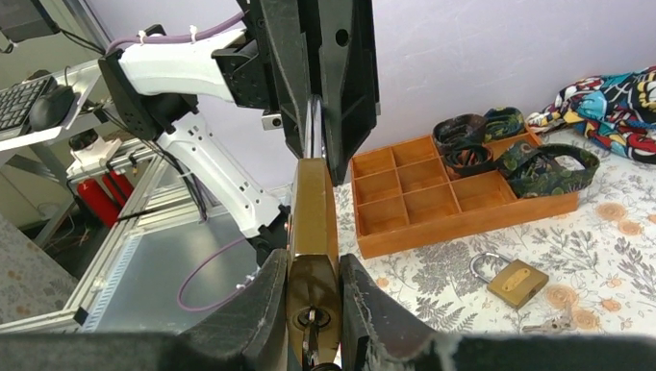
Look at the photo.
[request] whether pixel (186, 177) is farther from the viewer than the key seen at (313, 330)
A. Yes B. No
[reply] A. Yes
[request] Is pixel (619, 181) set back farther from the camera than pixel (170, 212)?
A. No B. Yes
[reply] A. No
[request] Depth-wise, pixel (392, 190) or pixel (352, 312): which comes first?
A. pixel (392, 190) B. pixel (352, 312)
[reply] B. pixel (352, 312)
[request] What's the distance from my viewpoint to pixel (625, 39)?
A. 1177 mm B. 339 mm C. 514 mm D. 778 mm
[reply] D. 778 mm
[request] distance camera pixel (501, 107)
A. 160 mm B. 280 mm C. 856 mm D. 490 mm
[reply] C. 856 mm
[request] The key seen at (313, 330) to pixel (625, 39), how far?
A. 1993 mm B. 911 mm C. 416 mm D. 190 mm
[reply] B. 911 mm
